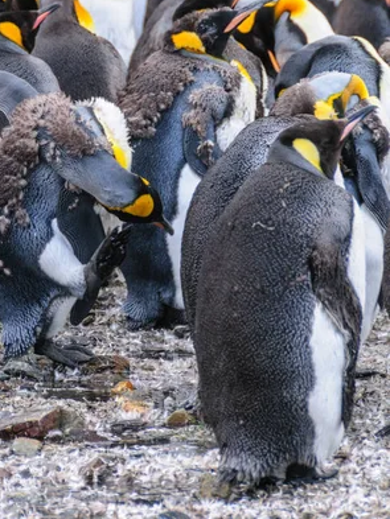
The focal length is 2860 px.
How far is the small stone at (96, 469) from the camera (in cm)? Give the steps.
Opposite edges: (85, 483), (108, 463)
Physical size ≈ 7.4 cm
Size in pixels = √((108 - 85)² + (483 - 463)²) = 30 px
Distance from the camera = focal length · physical size / size in pixels = 2860 · 7.4 / 30 = 705.5 cm
